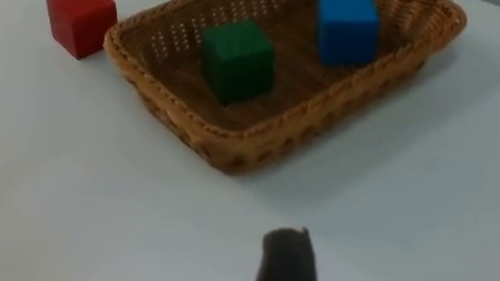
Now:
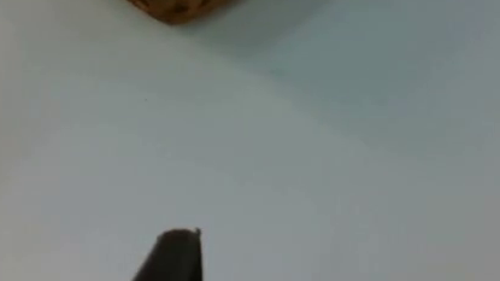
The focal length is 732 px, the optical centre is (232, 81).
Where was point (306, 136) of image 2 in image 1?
out of view
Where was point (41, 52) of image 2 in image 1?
[109, 192]
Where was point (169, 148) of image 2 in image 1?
out of view
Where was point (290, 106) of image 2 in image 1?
[336, 265]
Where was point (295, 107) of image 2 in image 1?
[340, 267]
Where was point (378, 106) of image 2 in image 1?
[420, 273]
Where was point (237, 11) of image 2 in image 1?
[290, 167]
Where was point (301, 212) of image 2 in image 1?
out of view
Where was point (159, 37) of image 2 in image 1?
[217, 187]
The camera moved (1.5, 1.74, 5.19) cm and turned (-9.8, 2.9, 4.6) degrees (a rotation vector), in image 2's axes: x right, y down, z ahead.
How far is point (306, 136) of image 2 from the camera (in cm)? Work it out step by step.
Same point in image 1: out of view, so can't triangulate
Depth by eye ≈ 47.7 cm
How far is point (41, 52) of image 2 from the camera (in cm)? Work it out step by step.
Same point in image 1: (109, 192)
Lens distortion: small
Without the rotation = (109, 192) rotated by (9.8, -2.9, -4.6) degrees = (77, 77)
Parallax in x = 77 − 41 = 36 px
Pixels from centre = 77 − 232 = -155 px
Depth = (focal length × move right − pixels from centre × move ahead) ÷ parallax = (732 × 1.5 − (-155) × 5.19) ÷ 36 = (1098 − (-804.45)) ÷ 36 = 1902.45 ÷ 36 = 52.8 cm
